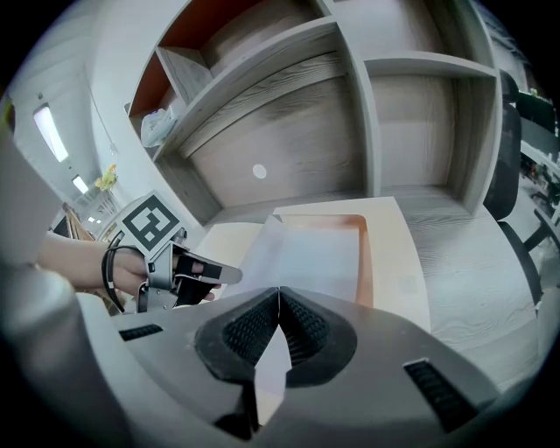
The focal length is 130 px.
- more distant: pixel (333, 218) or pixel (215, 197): pixel (215, 197)
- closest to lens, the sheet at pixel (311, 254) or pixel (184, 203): sheet at pixel (311, 254)
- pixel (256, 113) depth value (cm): 27.8
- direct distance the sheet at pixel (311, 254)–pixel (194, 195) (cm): 52.4
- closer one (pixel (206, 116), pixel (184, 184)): pixel (206, 116)
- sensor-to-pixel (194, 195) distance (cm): 50.1
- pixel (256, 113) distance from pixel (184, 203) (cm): 42.9
